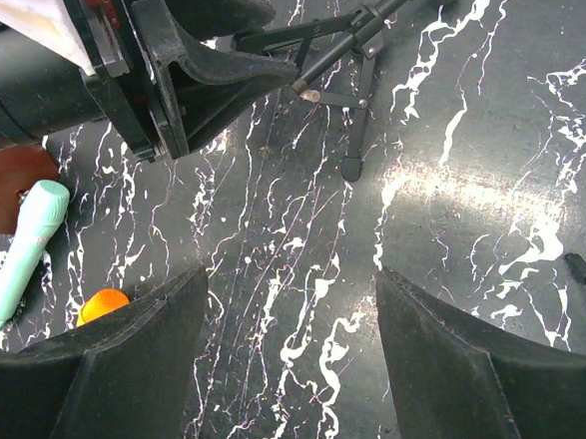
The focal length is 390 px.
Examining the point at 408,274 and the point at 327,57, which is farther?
the point at 408,274

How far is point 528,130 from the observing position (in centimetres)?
30.5

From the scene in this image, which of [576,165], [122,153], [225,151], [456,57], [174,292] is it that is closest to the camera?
[174,292]

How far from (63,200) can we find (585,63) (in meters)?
0.521

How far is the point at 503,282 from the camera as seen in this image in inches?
12.41

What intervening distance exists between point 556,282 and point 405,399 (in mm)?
260

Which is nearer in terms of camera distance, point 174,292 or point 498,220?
point 174,292

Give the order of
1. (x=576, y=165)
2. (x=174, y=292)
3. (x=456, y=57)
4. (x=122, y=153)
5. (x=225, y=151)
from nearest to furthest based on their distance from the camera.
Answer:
(x=174, y=292) → (x=576, y=165) → (x=456, y=57) → (x=225, y=151) → (x=122, y=153)

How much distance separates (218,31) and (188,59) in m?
0.097

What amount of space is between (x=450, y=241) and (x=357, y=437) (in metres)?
0.202

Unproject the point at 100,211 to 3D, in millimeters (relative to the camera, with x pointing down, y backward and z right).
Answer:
(-10, -462, -228)

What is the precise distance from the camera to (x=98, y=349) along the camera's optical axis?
0.235ft

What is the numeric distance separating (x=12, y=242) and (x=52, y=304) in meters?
0.091

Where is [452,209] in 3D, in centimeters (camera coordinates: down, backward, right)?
(-0.9, -32.7, 13.4)

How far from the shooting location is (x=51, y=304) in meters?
0.497

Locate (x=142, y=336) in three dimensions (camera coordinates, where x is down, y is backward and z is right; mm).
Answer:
(26, -87, -34)

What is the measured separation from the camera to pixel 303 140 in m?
0.371

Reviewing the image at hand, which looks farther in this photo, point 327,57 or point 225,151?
point 225,151

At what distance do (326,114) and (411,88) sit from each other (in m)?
0.077

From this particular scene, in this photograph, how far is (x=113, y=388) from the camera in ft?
0.239

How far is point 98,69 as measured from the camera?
12.7 centimetres

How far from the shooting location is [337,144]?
36.0 cm

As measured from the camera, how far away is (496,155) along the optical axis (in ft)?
1.031
